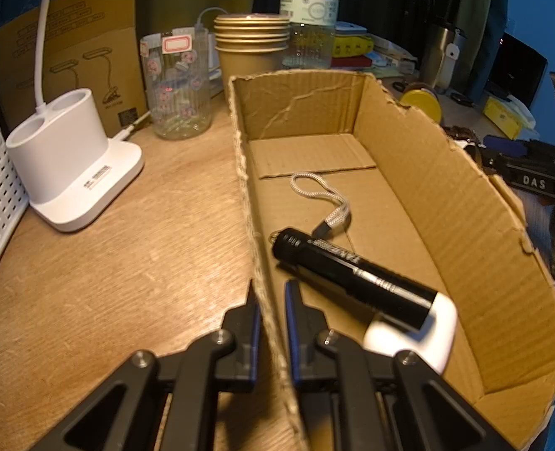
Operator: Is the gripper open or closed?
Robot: Partly open
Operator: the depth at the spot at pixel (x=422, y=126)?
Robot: 14.7 cm
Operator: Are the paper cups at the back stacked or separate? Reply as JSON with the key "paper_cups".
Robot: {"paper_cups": "stacked"}
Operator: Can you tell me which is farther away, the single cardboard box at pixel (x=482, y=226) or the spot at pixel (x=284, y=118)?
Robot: The spot at pixel (x=284, y=118)
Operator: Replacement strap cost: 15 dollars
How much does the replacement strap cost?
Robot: 15 dollars
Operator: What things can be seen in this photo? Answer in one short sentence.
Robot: A cardboard box holding a black cylindrical object with a wrist strap and a white object, with a white lamp base, a clear glass, stacked paper cups and other items around it on a wooden table.
